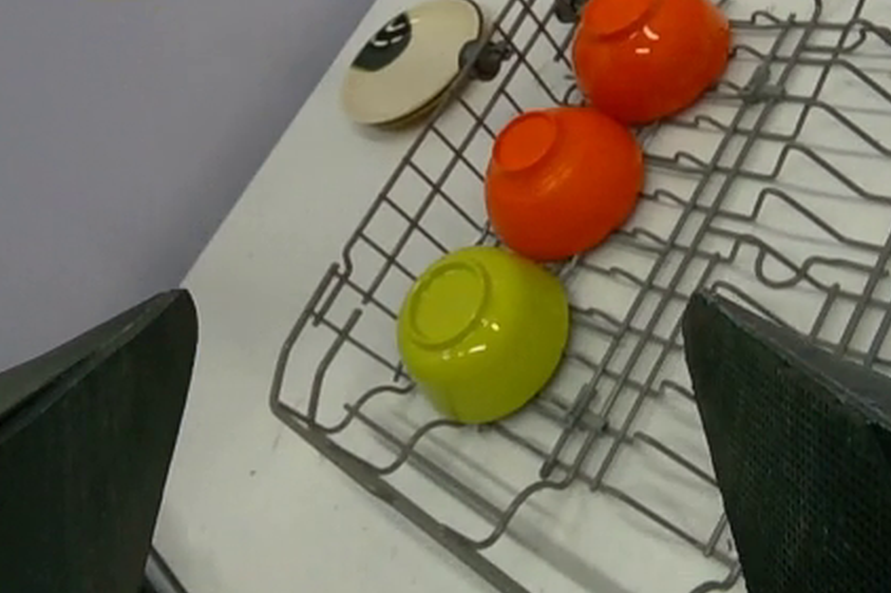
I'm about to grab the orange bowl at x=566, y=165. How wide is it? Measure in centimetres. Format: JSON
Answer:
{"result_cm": 10}
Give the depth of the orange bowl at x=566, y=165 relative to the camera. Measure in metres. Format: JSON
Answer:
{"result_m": 0.51}
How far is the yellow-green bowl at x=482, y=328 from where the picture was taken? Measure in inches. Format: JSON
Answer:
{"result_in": 19}
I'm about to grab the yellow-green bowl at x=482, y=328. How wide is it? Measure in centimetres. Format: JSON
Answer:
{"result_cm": 10}
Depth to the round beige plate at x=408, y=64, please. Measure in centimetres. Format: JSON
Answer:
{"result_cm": 78}
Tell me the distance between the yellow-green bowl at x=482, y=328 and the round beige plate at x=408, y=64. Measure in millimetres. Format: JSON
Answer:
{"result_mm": 366}
